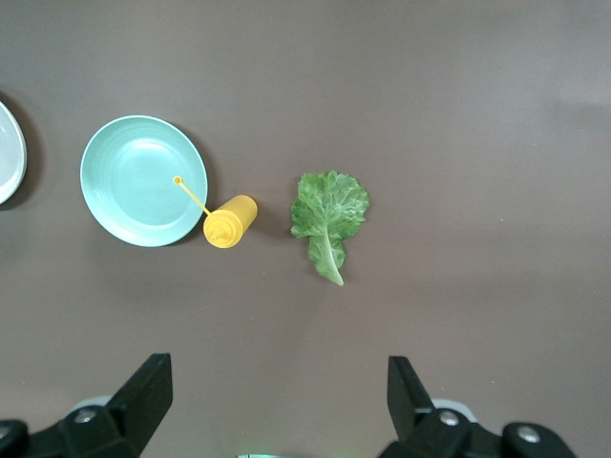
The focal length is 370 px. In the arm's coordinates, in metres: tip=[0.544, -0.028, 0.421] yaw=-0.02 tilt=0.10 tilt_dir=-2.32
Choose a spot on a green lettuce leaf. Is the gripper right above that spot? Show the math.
Green lettuce leaf: at (327, 210)
Where the gripper would land: (316, 218)
Offset right in the image ≈ 0.018 m
Offset up in the image ≈ 0.013 m
Image right, in the arm's axes = (cos(yaw), sin(yaw)) = (cos(-0.02), sin(-0.02)) = (1.000, -0.020)
Image up, in the arm's axes = (-sin(yaw), cos(yaw)) = (0.020, 1.000)
Move = offset right * image right + offset up * image up = 0.018 * (1.000, -0.020) + 0.013 * (0.020, 1.000) = (0.018, 0.013) m
New position = tip + move = (0.544, -0.028) + (0.018, 0.013) = (0.562, -0.015) m
Length of the move = sqrt(0.018^2 + 0.013^2) = 0.022 m
Lined up (within 0.02 m)? 0.022 >= 0.02, so no
